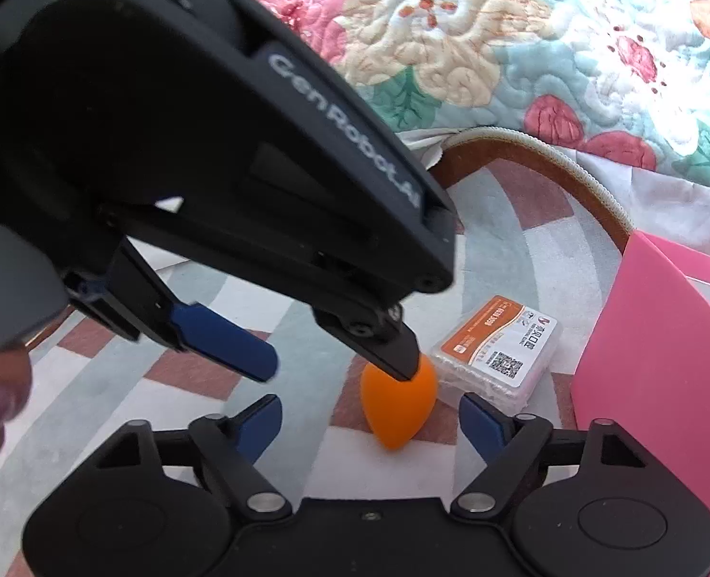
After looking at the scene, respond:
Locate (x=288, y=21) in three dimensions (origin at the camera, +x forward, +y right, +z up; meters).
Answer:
(0.257, -0.064, 0.249)

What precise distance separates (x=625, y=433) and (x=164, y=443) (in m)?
0.117

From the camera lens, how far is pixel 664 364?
0.310 feet

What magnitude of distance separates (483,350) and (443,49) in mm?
205

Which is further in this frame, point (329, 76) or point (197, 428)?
point (197, 428)

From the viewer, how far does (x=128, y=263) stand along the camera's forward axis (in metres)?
0.094

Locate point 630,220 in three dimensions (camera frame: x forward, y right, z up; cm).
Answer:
(19.3, 19.3, 5.3)

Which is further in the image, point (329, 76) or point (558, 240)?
point (558, 240)

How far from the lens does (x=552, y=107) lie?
0.198 meters

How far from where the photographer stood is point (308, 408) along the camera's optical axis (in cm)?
19.1

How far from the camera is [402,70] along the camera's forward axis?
0.756ft

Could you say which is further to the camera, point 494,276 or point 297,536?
point 494,276

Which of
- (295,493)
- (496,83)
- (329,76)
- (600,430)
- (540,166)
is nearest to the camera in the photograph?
(329,76)

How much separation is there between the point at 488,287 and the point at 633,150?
16.2 cm

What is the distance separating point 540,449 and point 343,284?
6.0 centimetres

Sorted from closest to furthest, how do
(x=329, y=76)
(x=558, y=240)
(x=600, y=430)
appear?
(x=329, y=76), (x=600, y=430), (x=558, y=240)

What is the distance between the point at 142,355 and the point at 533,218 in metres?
0.326

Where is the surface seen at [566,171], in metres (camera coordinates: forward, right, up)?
(0.213, 0.150, 0.087)

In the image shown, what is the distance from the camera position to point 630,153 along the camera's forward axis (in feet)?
0.591

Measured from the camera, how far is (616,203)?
0.644 feet

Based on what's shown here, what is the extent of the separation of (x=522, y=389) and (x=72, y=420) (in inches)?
10.86

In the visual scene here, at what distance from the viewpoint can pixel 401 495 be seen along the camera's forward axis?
143 millimetres

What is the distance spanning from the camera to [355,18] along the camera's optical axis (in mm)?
216
